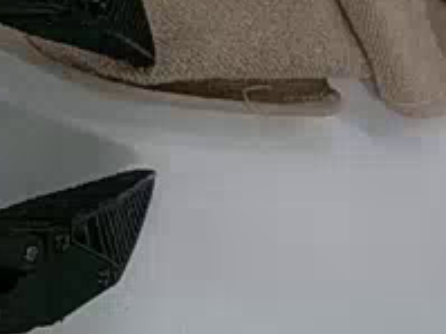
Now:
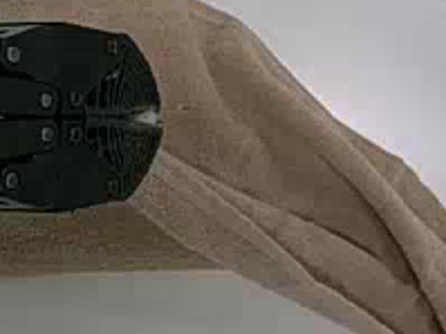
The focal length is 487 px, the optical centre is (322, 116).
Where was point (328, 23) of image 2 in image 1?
out of view
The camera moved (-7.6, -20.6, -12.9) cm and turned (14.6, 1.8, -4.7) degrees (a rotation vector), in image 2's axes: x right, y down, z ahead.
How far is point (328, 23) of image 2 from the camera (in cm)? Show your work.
Match in image 1: out of view, so can't triangulate
Depth by eye ≈ 43.8 cm
